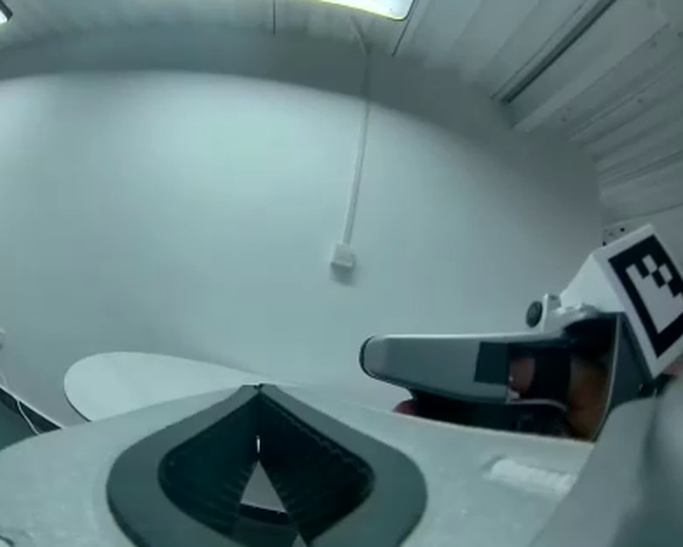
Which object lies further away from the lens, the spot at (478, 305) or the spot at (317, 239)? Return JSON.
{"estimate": "spot at (478, 305)"}

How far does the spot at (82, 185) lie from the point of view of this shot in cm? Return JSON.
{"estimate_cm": 88.1}

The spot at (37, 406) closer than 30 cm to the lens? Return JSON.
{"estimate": false}

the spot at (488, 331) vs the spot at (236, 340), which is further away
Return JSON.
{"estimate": "spot at (488, 331)"}

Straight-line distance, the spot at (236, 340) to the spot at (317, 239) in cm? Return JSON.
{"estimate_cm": 57.0}

